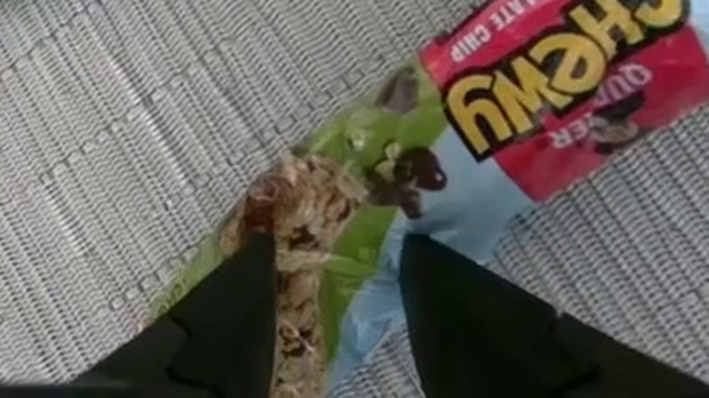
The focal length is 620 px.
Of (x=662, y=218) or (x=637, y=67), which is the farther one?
(x=662, y=218)

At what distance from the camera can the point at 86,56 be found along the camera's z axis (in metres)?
0.123

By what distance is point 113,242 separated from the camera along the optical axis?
125 mm

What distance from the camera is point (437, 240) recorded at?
105 mm

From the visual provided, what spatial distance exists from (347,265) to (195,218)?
3.6 cm

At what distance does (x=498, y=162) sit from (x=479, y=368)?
3.3 cm

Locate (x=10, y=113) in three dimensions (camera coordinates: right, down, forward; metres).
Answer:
(-0.075, -0.018, 0.125)

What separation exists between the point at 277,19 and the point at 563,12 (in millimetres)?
54

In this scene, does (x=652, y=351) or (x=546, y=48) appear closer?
(x=546, y=48)

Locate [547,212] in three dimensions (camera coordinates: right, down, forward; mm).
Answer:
(35, 2, 119)

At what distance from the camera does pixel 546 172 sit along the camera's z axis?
99 mm

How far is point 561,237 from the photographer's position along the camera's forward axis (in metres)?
0.119

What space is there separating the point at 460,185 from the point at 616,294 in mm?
41

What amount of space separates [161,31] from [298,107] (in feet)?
0.108

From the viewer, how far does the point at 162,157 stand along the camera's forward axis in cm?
12.3

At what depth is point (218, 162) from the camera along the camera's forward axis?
0.122 metres

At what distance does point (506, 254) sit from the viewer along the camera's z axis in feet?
0.393

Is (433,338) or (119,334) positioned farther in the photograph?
(119,334)

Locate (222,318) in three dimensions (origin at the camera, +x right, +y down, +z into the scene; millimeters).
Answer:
(-16, 14, 72)

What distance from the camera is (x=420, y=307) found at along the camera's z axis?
9.8cm
